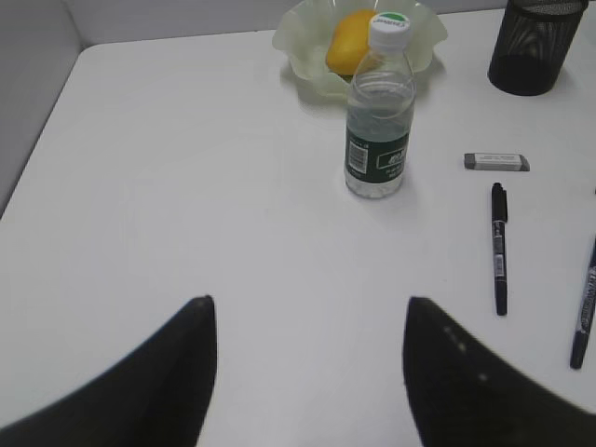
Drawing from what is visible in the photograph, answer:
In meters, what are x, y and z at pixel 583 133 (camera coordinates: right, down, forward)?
(0.306, -0.079, 0.496)

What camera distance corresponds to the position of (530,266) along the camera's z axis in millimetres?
395

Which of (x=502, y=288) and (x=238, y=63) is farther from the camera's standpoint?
(x=238, y=63)

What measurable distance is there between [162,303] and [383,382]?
19.3cm

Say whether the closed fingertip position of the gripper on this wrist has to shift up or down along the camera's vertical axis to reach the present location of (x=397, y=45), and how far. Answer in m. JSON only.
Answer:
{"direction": "up", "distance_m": 0.156}

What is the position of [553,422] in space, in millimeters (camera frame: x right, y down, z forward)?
(37, 31, 67)

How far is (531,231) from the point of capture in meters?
0.418

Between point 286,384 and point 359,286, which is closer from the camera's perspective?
point 286,384

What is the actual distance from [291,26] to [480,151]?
0.948ft

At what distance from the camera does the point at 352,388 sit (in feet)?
1.107

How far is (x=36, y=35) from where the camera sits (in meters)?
0.558

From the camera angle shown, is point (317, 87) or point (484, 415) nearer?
point (484, 415)

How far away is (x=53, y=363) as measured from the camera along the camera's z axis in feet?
1.196

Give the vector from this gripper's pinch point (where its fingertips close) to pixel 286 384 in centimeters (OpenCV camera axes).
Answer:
(-1.1, 9.6, 22.3)

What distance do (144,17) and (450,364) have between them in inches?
27.30

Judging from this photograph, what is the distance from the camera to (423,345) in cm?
10.2

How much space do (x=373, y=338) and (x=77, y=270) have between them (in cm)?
27.1

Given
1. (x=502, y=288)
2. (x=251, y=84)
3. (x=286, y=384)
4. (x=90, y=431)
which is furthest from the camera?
(x=251, y=84)

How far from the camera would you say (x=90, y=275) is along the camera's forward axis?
0.417 metres

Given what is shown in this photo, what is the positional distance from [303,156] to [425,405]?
0.413 meters

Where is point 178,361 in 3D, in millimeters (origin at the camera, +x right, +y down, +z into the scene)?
(-23, 30, 90)

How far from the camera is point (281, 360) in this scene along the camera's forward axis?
13.95 inches

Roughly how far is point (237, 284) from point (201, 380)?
29.8 centimetres

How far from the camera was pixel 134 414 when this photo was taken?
69 mm

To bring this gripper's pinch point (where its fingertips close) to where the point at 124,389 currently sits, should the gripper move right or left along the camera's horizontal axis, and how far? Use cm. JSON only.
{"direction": "left", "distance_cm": 3.1}

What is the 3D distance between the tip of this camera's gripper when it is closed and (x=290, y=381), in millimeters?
243

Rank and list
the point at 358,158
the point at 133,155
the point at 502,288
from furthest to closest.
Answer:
1. the point at 133,155
2. the point at 358,158
3. the point at 502,288
